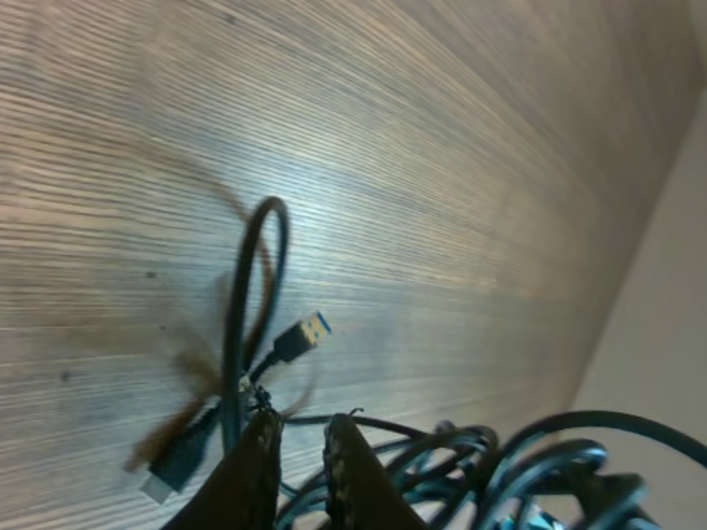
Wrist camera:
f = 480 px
Prompt: In this image, is the point at x=198, y=65 over 7.8 cm away from the camera?
Response: yes

Prompt: Can you tell me whether the point at x=623, y=392 or the point at x=143, y=40 is closer to the camera?
Response: Going with the point at x=143, y=40.

Prompt: Which one is less deep in the scene, the point at x=22, y=117 or the point at x=467, y=404?
Response: The point at x=22, y=117 is nearer.

